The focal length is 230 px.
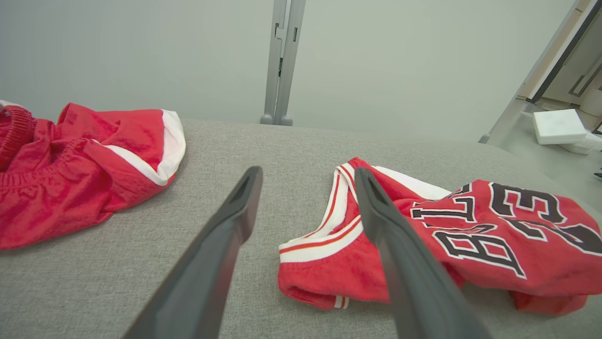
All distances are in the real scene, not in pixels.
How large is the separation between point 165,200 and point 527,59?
123.8 centimetres

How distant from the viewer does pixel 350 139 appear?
1.435 ft

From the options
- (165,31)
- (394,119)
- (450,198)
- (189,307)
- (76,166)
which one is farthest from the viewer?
(394,119)

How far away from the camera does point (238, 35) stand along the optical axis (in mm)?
600

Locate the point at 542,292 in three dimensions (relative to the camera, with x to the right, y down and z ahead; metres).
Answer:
(0.187, 0.101, 0.165)

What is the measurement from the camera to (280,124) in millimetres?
778

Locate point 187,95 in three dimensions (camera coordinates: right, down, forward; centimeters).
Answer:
(-32.7, -19.2, 66.1)

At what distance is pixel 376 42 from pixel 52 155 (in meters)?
0.75

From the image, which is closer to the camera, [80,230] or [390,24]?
[80,230]

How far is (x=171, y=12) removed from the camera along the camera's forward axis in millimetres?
540

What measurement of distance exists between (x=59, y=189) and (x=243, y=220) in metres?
0.22

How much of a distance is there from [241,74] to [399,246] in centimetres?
68.5

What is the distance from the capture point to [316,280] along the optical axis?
0.547 feet

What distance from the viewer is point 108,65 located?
0.57 m

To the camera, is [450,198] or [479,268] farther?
[450,198]

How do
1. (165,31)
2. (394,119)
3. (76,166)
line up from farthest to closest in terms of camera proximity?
(394,119)
(165,31)
(76,166)

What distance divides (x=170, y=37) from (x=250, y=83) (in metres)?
0.23

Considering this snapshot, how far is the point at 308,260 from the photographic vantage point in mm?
176

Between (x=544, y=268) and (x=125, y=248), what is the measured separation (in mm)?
339

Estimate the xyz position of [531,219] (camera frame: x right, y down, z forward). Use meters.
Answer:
(0.225, 0.056, 0.213)

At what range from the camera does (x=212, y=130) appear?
0.38 metres

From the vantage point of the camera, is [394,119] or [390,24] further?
[394,119]

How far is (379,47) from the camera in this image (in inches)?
27.38
